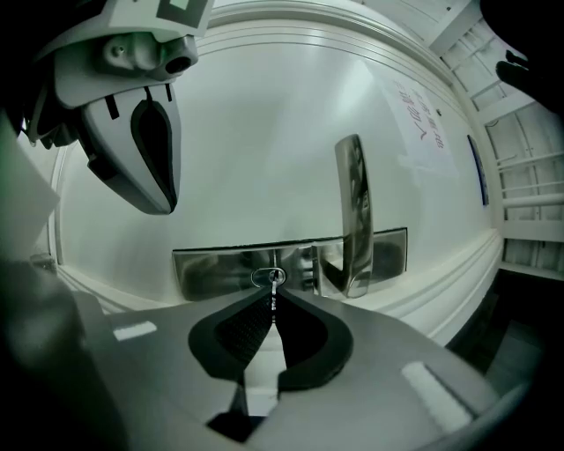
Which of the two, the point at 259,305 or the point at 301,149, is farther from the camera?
the point at 301,149

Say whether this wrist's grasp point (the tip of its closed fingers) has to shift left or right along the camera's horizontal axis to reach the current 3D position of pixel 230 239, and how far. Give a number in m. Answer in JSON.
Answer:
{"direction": "left", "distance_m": 0.052}

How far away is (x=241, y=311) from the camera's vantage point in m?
0.062

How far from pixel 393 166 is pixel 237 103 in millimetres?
249

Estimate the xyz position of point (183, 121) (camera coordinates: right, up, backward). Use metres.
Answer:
(-0.149, 0.156, -0.146)

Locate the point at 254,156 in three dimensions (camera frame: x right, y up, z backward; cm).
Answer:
(-3.3, 8.2, -15.1)

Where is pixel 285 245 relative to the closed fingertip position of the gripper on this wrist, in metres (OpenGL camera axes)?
(0.011, 0.028, -0.044)

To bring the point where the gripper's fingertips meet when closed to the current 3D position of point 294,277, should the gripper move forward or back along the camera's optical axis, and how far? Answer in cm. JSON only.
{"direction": "forward", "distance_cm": 3.1}

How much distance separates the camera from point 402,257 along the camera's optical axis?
151 millimetres

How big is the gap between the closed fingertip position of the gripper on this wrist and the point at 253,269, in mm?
39

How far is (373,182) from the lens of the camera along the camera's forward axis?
0.511 feet

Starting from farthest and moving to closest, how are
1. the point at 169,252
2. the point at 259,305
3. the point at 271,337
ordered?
1. the point at 169,252
2. the point at 271,337
3. the point at 259,305

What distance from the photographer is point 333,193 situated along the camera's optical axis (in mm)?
154

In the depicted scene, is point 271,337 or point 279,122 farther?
point 279,122

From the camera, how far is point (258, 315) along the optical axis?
0.077 meters

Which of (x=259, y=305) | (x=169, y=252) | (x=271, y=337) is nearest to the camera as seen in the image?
(x=259, y=305)

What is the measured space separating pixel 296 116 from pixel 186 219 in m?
0.199

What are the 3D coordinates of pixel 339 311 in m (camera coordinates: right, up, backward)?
(0.032, -0.048, -0.061)

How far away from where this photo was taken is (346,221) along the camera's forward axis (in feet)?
0.315

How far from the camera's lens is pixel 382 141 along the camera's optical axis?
0.157m

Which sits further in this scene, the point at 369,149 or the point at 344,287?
the point at 369,149

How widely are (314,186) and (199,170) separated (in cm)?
14.6

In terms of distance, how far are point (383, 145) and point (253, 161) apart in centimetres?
19.6

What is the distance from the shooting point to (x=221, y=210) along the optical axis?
0.490 ft

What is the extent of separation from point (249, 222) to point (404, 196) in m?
0.225

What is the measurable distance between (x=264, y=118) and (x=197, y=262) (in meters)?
0.201

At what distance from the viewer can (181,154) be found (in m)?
0.147
